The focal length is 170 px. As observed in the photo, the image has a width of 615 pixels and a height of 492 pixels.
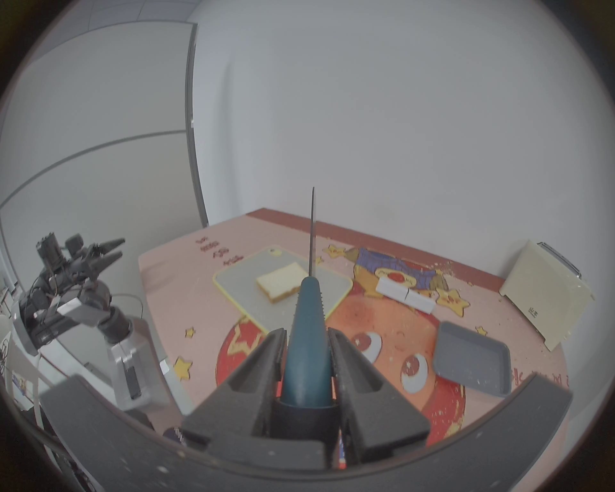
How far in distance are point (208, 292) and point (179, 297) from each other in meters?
0.075

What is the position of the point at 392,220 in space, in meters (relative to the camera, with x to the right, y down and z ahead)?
(0.288, -0.087, 0.528)

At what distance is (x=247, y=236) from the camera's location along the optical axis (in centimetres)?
51.8

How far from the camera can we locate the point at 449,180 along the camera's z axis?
348 millimetres

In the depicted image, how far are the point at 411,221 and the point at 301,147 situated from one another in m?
0.492

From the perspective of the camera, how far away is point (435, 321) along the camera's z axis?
8.45 inches

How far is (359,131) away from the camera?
1.542 ft

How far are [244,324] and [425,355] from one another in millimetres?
277

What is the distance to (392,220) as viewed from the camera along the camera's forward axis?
0.528 meters

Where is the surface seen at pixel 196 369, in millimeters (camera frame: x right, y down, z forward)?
(-161, 179, 177)

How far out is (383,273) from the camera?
12.77 inches

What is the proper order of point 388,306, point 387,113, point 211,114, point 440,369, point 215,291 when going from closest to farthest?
1. point 440,369
2. point 388,306
3. point 215,291
4. point 387,113
5. point 211,114

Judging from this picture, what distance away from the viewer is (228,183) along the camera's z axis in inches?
28.90

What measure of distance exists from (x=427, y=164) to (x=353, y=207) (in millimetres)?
291

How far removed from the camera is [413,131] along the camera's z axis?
1.175 feet

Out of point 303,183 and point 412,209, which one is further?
point 303,183

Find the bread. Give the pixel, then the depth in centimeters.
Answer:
(281, 280), 33.1 centimeters
